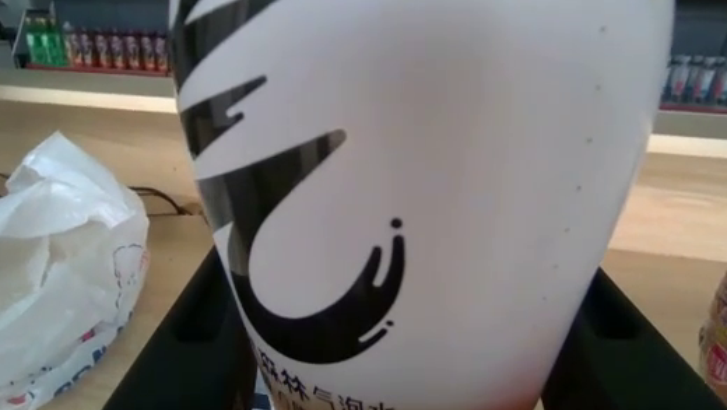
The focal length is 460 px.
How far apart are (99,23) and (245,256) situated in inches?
101.04

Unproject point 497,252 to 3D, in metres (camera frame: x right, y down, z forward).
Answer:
(0.018, 0.006, 0.061)

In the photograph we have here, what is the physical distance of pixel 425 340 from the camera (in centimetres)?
6.6

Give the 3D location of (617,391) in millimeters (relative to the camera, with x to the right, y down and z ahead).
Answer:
(38, 28, 67)

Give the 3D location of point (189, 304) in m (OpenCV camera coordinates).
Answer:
(-0.033, 0.019, 0.084)

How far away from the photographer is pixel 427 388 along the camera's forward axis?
7.0 cm

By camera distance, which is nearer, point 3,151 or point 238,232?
point 238,232

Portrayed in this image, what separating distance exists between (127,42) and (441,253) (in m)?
2.349

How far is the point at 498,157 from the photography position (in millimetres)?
56

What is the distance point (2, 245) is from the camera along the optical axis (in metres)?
0.472

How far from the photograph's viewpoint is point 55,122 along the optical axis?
699 millimetres

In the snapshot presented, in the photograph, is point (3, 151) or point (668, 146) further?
point (3, 151)

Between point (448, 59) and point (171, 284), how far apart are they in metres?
0.487

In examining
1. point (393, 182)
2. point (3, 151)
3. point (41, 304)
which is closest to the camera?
point (393, 182)

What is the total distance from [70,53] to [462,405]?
2.519 metres

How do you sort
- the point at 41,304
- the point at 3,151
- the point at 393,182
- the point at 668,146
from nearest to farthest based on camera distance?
the point at 393,182
the point at 41,304
the point at 668,146
the point at 3,151

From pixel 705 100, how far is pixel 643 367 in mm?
2059

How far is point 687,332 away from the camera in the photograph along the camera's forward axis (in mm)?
430

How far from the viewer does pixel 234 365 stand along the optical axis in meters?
0.073

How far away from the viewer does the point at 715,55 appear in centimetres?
182.0

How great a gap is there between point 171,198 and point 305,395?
2.212 feet

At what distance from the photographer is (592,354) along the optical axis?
74 millimetres
